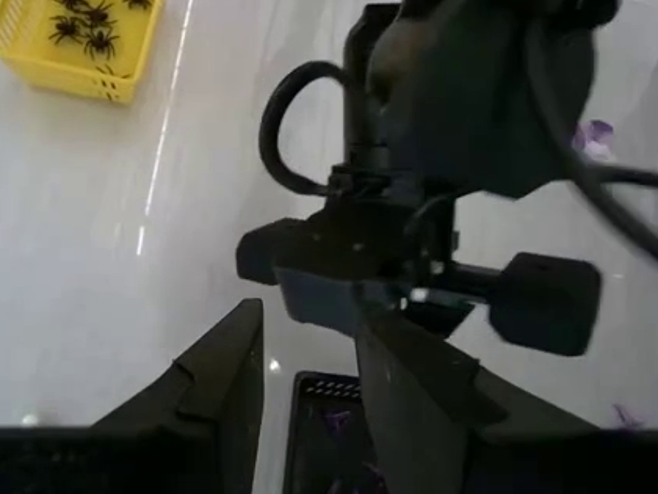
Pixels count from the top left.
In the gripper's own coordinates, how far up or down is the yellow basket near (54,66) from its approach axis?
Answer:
45 millimetres up
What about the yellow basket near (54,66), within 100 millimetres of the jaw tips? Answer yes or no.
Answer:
No
